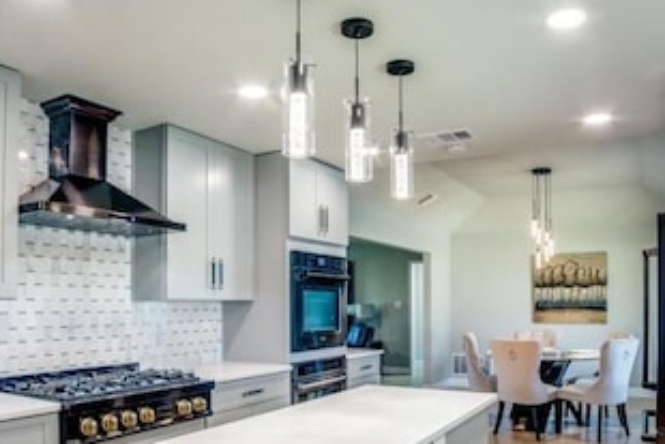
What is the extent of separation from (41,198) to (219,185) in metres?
1.42

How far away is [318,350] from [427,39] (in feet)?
8.46

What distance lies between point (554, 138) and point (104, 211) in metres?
3.03

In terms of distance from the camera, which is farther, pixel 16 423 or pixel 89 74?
pixel 89 74

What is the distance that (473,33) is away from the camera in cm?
265

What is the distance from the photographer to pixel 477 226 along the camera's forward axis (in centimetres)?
917

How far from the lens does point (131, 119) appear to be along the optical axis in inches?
147

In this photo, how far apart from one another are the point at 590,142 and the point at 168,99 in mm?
3020

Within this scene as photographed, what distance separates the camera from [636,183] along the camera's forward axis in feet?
23.5

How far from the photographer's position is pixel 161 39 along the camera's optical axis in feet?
8.87

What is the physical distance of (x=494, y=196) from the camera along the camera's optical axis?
7.97 metres

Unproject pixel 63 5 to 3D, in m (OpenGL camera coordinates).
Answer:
(-1.02, 0.80, -2.40)

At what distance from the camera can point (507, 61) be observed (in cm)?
293

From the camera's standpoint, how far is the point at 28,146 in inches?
131

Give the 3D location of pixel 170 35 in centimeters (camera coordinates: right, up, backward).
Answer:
(-68, 76, -266)

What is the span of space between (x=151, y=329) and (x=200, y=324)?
0.47 metres

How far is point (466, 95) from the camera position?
11.1 feet

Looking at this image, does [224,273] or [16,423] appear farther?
[224,273]

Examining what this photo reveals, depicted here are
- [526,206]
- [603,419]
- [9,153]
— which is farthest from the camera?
[526,206]

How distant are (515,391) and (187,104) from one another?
398cm

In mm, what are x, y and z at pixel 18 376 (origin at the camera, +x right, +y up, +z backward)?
(-1635, -811, -3011)

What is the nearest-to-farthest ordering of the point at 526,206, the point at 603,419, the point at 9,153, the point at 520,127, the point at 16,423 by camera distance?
the point at 16,423
the point at 9,153
the point at 520,127
the point at 603,419
the point at 526,206

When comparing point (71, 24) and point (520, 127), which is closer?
point (71, 24)
